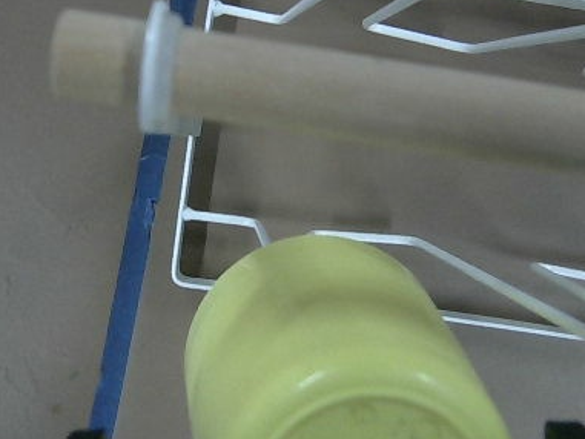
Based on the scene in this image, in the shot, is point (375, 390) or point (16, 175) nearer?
point (375, 390)

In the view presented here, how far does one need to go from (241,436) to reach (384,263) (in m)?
0.067

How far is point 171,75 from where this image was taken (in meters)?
0.100

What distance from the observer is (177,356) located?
28.3 cm

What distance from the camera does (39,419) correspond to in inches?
11.08

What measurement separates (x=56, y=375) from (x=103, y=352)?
0.068 feet

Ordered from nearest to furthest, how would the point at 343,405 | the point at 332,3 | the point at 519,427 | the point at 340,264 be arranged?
the point at 343,405 → the point at 340,264 → the point at 332,3 → the point at 519,427

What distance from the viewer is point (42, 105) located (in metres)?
0.270

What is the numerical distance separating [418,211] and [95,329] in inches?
5.30

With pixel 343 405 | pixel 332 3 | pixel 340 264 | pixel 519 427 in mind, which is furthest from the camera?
pixel 519 427

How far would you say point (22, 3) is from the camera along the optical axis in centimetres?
26.5

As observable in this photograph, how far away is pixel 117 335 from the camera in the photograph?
0.919 ft

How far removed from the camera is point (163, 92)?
0.101 meters

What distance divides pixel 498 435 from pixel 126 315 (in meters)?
0.181

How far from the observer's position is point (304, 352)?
13.0 cm

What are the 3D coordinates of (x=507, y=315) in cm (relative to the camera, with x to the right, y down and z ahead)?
(8.5, 3.8, 29.0)

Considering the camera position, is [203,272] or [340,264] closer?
[340,264]

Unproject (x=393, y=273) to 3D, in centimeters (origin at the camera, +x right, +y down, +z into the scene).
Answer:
(2.4, 1.3, 17.3)

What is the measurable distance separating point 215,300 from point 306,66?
0.096m

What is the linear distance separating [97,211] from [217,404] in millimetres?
151

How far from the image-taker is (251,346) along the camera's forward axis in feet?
0.476

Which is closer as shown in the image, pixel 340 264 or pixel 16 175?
pixel 340 264

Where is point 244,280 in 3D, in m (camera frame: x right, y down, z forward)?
(-0.012, 0.015, 0.177)
